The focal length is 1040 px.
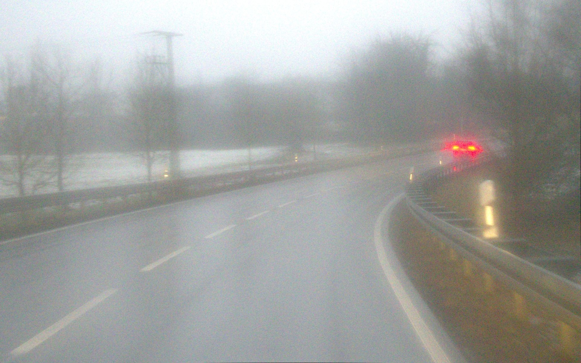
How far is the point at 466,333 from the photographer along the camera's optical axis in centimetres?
989

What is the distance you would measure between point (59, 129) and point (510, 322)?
26920 mm

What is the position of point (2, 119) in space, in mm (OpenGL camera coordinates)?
(-9770, 1998, -35421)

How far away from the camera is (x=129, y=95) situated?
49577 mm

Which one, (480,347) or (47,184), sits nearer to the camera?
(480,347)

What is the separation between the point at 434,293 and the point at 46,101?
85.4 feet

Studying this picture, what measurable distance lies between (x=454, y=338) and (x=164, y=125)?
4044cm

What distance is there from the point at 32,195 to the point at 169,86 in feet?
51.9

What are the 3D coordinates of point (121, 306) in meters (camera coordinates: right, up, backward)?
(-1.81, -1.38, -11.21)

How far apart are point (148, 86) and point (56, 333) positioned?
40.8 metres

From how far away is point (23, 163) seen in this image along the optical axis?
3600 centimetres

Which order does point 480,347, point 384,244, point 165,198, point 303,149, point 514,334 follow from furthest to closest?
1. point 303,149
2. point 165,198
3. point 384,244
4. point 514,334
5. point 480,347

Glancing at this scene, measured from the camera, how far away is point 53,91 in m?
36.3

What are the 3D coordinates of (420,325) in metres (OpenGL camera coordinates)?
(1.27, -1.42, -10.04)

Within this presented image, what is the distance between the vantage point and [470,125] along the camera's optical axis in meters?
10.0

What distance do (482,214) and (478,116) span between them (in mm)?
935

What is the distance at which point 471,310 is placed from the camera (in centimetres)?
1108

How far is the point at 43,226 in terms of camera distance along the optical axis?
22.9m

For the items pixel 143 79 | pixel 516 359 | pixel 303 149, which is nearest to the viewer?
pixel 516 359

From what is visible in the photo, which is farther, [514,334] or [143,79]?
[143,79]

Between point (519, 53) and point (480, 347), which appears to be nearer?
point (480, 347)

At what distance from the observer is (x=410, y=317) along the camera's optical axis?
33.9 feet

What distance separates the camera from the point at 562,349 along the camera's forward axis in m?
8.67
